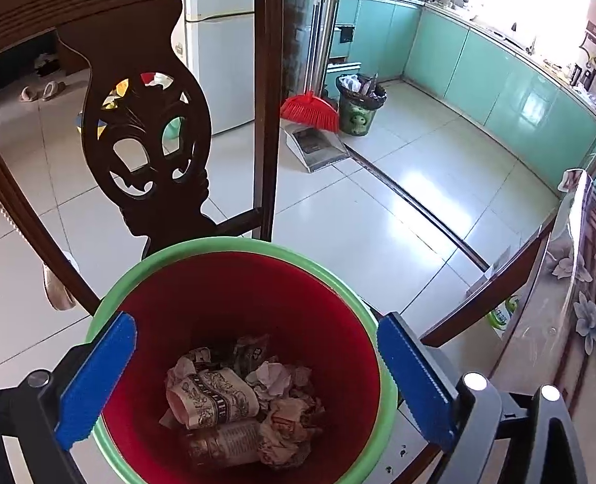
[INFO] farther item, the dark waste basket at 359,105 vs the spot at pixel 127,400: The dark waste basket at 359,105
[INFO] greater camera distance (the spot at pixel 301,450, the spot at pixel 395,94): The spot at pixel 395,94
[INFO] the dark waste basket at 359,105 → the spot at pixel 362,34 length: 26.3 in
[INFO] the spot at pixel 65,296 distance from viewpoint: 13.3 in
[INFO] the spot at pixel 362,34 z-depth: 65.5 in
